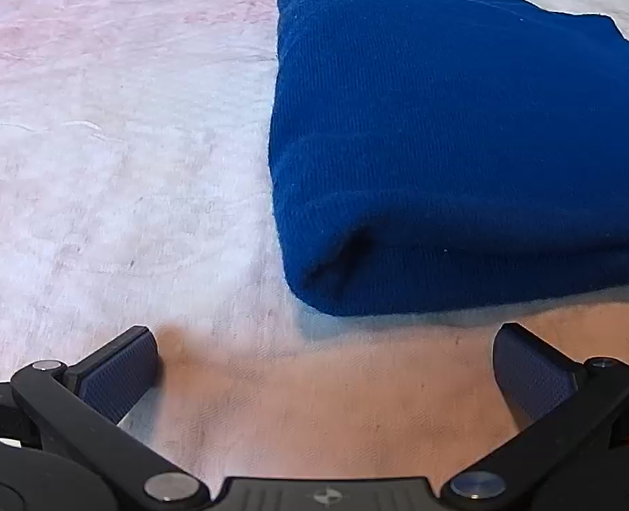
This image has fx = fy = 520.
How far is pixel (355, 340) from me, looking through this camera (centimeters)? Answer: 13.6cm.
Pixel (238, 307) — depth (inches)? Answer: 5.6in.
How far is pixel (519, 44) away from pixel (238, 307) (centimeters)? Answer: 16.8cm.
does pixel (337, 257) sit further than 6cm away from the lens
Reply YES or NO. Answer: YES.
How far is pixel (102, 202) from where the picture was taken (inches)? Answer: 6.9in.
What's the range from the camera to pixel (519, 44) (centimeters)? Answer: 20.7cm.
